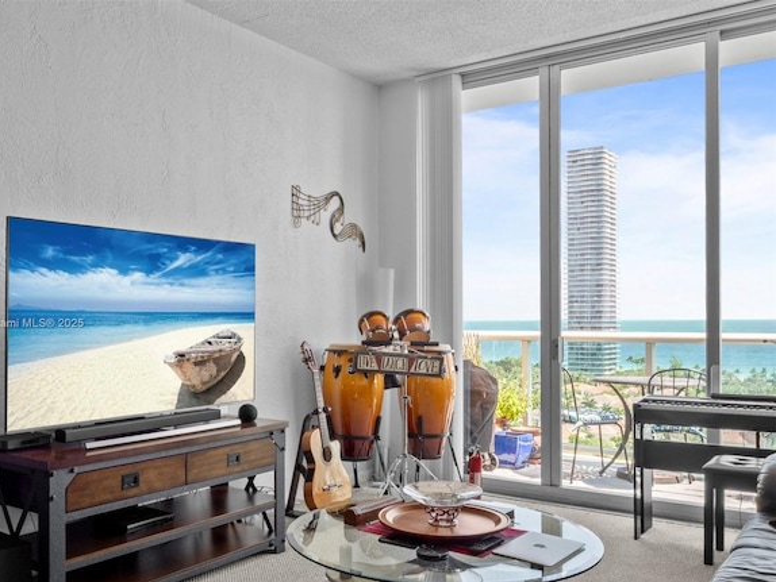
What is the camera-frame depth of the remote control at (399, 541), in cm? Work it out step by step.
Edge pixels: (379, 537), (420, 545)
Actual size across the line of sight ≈ 12.2 cm
Apparent size = √((420 − 379)² + (545 − 537)²) = 42 px
Focal length ≈ 700 px
Distance = focal length × actual size / apparent size = 700 × 12.2 / 42 = 203.3 cm
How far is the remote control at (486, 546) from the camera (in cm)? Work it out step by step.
Edge pixels: (469, 553), (503, 537)
Actual size across the line of sight ≈ 10.8 cm
Apparent size = √((503 − 469)² + (553 − 537)²) = 38 px
Distance = focal length × actual size / apparent size = 700 × 10.8 / 38 = 198.9 cm
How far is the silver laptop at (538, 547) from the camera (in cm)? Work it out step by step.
Edge pixels: (492, 552), (584, 545)
Actual size across the line of sight ≈ 26.4 cm
Apparent size = √((584 − 492)² + (552 − 545)²) = 92 px
Distance = focal length × actual size / apparent size = 700 × 26.4 / 92 = 200.9 cm
